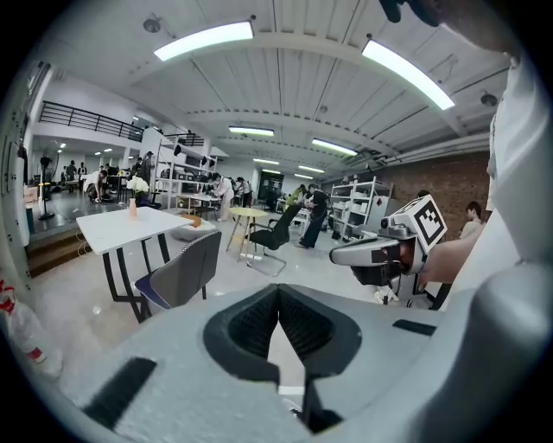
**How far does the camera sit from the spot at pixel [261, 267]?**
The spot at pixel [261, 267] sits about 71.6 in away.

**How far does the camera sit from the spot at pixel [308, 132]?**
The spot at pixel [308, 132] sits about 124.0 in away.

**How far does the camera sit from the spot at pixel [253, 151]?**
The spot at pixel [253, 151] sits about 192.0 in away.

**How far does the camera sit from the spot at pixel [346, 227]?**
The spot at pixel [346, 227] sits about 154.4 in away.

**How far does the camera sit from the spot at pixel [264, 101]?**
The spot at pixel [264, 101] sits about 84.5 in away.

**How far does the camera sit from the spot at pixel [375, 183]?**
The spot at pixel [375, 183] sits about 109.6 in away.

